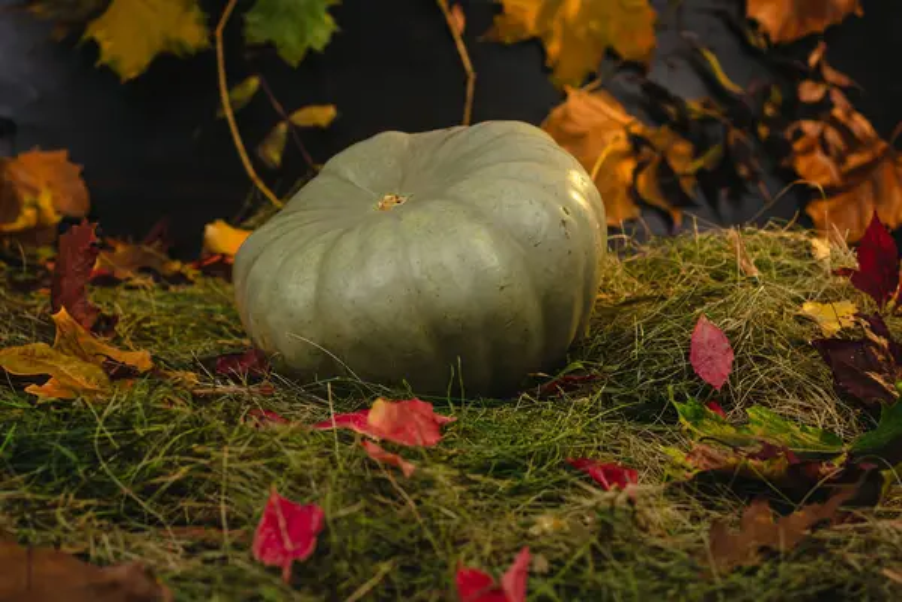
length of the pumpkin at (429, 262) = 30.2 centimetres
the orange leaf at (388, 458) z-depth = 87.8 centimetres
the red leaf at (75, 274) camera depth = 113.6 centimetres
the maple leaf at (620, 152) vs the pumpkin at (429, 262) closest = the pumpkin
